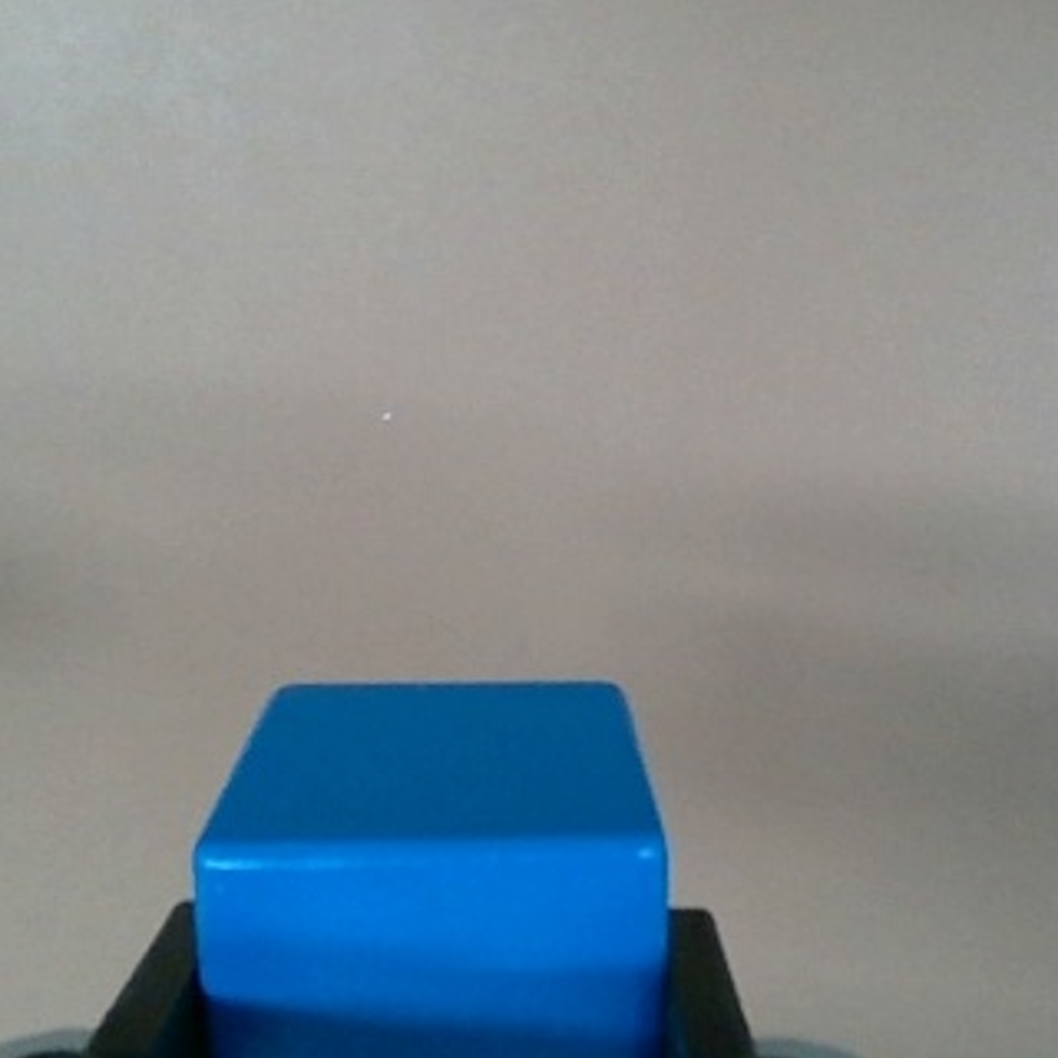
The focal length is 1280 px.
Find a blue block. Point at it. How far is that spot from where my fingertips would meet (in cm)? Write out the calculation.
Where the fingertips would meet: at (453, 980), depth ~ 16.4 cm
Blue block: at (431, 864), depth ~ 13.1 cm
Ahead = object depth - fingertip depth = 13.1 - 16.4 = -3.3 cm
Right of the fingertips ~ 0.0 cm
Down from the fingertips ~ -2.4 cm
Total distance = sqrt(ahead**2 + right**2 + down**2) = sqrt((-3.3)**2 + 0.0**2 + (-2.4)**2) = 4.1 cm
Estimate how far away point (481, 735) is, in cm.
15.9
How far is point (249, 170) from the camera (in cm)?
46.3
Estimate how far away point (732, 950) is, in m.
0.520
